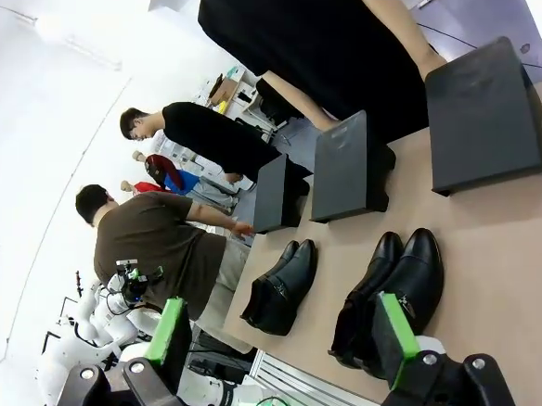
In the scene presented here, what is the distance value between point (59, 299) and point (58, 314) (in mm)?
207

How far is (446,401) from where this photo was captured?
81 millimetres

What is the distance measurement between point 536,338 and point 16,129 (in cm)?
555.9

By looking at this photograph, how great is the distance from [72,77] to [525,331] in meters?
5.902

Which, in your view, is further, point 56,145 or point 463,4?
point 56,145

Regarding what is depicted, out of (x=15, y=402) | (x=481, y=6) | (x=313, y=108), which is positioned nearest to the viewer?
(x=313, y=108)

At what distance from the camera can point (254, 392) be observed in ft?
3.188

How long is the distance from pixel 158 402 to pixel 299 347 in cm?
75.2

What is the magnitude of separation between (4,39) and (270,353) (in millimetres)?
6099

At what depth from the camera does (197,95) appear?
542.3 centimetres

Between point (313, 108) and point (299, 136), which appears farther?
point (299, 136)

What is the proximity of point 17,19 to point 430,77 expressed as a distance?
635.9 centimetres

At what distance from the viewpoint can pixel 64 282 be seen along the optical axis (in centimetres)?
392.5

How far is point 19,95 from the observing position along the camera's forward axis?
3917 millimetres

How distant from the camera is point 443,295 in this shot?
493mm

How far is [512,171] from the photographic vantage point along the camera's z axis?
0.406 metres

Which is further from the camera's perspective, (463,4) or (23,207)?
(23,207)

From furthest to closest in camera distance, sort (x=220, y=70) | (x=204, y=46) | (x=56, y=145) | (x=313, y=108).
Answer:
(x=220, y=70), (x=204, y=46), (x=56, y=145), (x=313, y=108)

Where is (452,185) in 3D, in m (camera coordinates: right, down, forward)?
(0.304, -0.031, 0.509)

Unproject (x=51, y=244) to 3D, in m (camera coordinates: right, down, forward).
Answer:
(-3.024, 0.547, 3.937)

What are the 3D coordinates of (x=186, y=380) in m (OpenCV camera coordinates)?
(-0.254, 0.529, 0.888)

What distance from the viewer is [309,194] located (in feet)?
3.590

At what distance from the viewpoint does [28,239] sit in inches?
147.43
